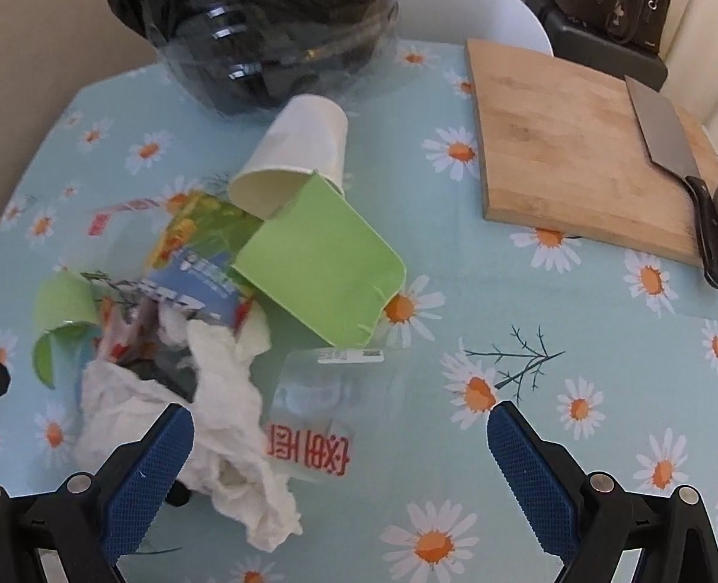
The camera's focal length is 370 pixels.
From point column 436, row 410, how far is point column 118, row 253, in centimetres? 28.1
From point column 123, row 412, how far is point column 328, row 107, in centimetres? 23.4
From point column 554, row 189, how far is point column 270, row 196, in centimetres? 20.9
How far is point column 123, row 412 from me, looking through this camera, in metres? 0.140
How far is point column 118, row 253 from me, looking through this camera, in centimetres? 26.5
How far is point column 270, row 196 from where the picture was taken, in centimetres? 22.3
